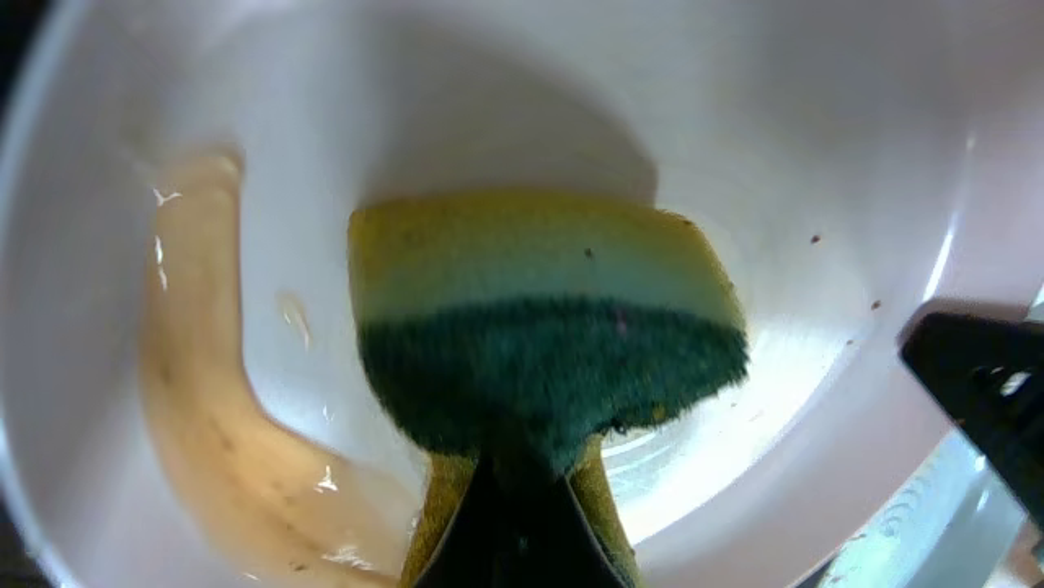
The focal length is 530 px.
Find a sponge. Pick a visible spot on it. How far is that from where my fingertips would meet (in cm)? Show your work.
Where the fingertips would meet: at (519, 483), depth: about 9.5 cm
Sponge: at (545, 307), depth: about 9.2 cm
Ahead = object depth - fingertip depth = 9.2 - 9.5 = -0.3 cm
Right of the fingertips: about 0.4 cm
Down from the fingertips: about -3.2 cm
Total distance = sqrt(ahead^2 + right^2 + down^2) = sqrt((-0.3)^2 + 0.4^2 + (-3.2)^2) = 3.2 cm
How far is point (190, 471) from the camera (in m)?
0.10
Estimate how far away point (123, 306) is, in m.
0.09
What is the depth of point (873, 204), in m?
0.14
